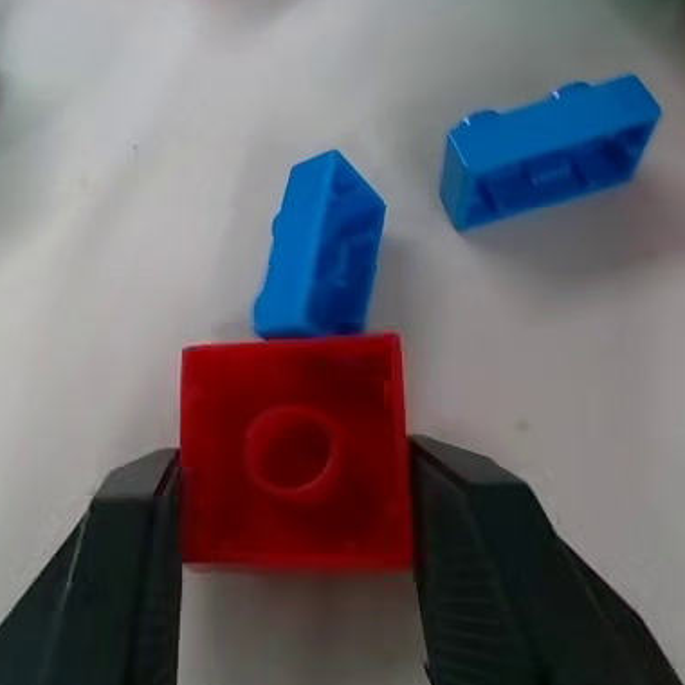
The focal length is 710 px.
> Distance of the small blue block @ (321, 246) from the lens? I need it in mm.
~110 mm
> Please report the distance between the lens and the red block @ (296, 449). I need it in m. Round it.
~0.09 m
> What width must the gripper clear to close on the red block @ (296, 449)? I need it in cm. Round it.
~3 cm
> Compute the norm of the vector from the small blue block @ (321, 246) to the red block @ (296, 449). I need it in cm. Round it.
~3 cm
